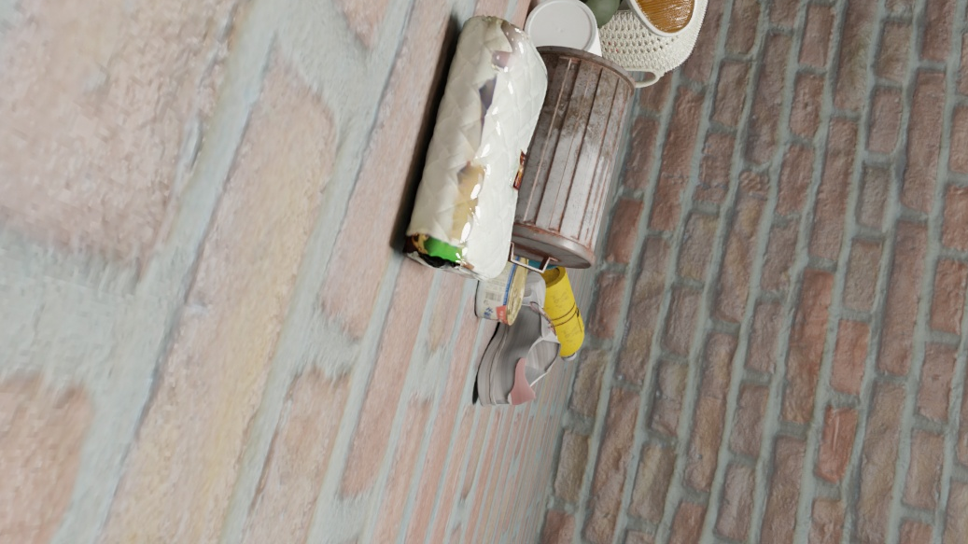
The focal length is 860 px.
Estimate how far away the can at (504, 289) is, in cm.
100.6
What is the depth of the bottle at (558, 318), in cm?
133.5
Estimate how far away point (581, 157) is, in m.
0.801
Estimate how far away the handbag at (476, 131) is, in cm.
68.4
